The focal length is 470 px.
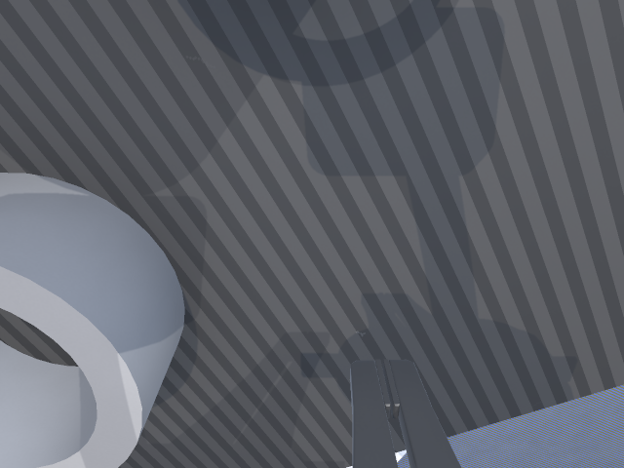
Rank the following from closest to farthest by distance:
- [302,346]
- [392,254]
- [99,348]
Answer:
[99,348]
[392,254]
[302,346]

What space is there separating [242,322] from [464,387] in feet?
0.33

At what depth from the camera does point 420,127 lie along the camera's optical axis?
0.482 ft

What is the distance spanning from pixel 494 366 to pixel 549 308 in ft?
0.11

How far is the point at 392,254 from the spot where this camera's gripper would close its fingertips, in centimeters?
5.3

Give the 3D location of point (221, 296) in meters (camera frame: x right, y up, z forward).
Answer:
(-0.035, -0.024, 0.182)

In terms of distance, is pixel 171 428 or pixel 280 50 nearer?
pixel 280 50

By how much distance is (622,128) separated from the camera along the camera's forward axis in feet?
0.47

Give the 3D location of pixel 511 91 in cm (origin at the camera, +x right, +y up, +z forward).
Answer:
(6.0, 4.3, 14.0)

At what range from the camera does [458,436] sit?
1.59 metres

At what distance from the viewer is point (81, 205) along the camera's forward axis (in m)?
0.15

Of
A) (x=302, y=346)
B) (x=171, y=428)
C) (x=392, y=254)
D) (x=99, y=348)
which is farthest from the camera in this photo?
(x=171, y=428)

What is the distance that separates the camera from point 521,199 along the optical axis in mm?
157

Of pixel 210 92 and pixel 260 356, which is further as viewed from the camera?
pixel 260 356

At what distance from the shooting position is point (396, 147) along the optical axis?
0.493ft

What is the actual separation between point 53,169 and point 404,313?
0.14 m

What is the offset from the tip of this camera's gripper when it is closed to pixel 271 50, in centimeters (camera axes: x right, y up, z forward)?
(-3.0, 8.9, 1.2)

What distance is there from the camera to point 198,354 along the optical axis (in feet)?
0.65

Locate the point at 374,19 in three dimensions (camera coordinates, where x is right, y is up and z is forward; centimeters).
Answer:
(1.8, 6.1, 13.2)

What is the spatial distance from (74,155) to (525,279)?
0.538ft

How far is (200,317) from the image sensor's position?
0.19 metres

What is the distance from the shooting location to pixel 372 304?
181 mm

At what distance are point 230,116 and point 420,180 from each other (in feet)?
0.21

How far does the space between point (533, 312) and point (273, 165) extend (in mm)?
114

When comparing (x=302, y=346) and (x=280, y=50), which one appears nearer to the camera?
(x=280, y=50)

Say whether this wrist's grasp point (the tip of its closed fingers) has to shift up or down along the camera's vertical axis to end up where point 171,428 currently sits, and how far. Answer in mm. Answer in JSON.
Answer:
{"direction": "down", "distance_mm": 57}
